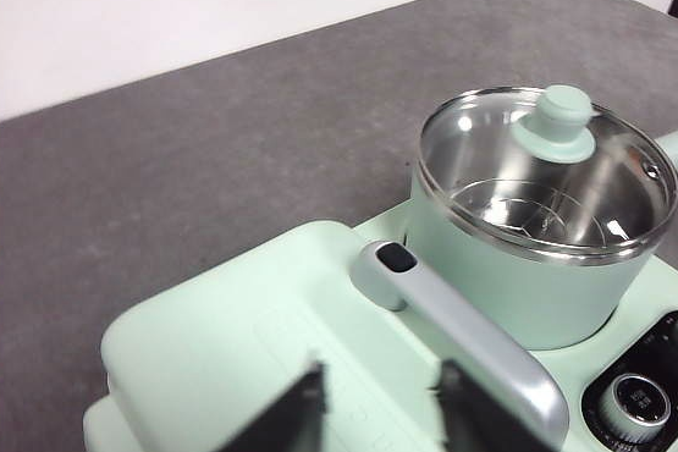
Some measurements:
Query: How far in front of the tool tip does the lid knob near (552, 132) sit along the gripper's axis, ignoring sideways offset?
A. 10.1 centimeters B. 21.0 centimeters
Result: B
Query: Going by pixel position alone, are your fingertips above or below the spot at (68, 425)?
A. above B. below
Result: A
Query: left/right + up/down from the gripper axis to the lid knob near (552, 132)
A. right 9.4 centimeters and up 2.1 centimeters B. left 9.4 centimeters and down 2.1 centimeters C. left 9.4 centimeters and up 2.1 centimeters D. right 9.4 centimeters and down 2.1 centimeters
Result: A
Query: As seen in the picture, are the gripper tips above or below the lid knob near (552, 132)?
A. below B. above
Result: A
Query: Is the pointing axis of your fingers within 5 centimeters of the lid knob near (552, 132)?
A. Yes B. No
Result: B
